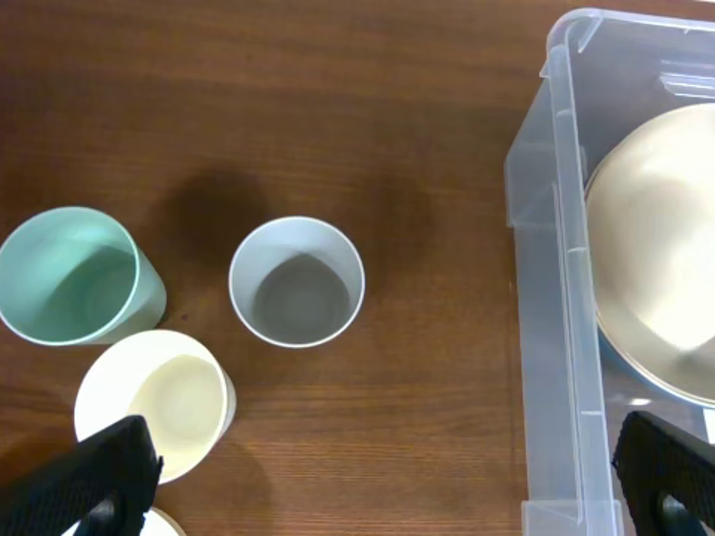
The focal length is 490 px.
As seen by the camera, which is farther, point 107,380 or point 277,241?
point 277,241

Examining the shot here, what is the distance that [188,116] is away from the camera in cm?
40.2

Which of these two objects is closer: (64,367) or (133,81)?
(64,367)

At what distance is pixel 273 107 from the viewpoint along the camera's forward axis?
1.336ft

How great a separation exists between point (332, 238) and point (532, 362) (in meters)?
0.164

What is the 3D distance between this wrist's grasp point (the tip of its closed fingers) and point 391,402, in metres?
0.257

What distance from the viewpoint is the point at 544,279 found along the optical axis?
29.7 cm

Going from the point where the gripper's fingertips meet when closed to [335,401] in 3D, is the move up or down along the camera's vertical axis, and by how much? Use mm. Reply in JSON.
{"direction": "down", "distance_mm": 60}

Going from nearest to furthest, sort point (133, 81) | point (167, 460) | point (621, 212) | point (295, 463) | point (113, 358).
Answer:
point (113, 358) → point (167, 460) → point (295, 463) → point (621, 212) → point (133, 81)

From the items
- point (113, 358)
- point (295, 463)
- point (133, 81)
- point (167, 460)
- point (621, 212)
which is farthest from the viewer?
point (133, 81)

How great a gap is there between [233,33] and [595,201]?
33.2 centimetres

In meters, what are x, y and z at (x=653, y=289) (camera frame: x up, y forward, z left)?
(-0.017, 0.356, -0.228)

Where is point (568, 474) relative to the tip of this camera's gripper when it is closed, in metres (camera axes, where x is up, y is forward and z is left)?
(-0.074, 0.148, -0.104)

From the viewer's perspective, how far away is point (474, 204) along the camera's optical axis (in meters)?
0.390

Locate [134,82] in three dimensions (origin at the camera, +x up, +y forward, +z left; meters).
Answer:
(0.152, 0.409, 0.182)

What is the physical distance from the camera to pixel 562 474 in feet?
0.841

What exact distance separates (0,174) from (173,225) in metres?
0.136

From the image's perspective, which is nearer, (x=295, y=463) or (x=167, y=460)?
(x=167, y=460)

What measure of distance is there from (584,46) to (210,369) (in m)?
0.321

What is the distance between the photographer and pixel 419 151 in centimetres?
40.2

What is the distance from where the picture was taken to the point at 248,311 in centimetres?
30.6

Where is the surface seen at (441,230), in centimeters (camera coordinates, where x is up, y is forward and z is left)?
(3.0, 38.3, -6.7)

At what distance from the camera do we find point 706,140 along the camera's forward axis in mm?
329

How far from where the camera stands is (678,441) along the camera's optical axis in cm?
7.4

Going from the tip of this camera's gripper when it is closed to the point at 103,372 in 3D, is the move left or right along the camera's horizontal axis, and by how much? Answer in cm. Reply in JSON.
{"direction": "left", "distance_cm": 14.2}

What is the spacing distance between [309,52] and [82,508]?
414 mm

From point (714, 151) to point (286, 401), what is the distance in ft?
1.169
